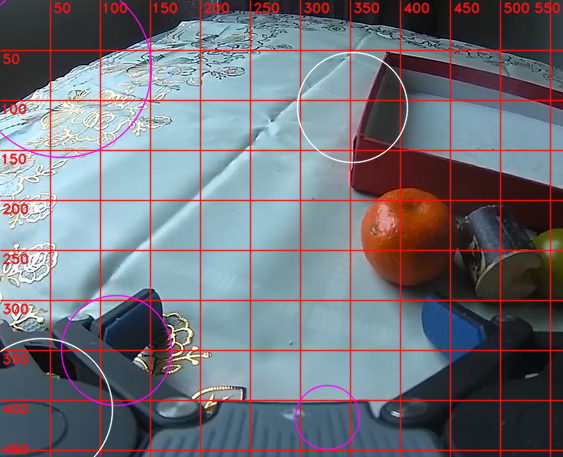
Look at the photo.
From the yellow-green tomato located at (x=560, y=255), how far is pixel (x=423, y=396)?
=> They're about 13.1 centimetres apart.
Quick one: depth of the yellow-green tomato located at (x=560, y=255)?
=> Around 14.8 centimetres.
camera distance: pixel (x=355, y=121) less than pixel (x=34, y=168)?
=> nope
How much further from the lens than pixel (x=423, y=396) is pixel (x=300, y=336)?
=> Roughly 8.6 centimetres farther from the camera.
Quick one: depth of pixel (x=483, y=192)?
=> Its depth is about 19.5 centimetres.
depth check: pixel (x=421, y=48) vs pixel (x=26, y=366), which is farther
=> It's pixel (x=421, y=48).
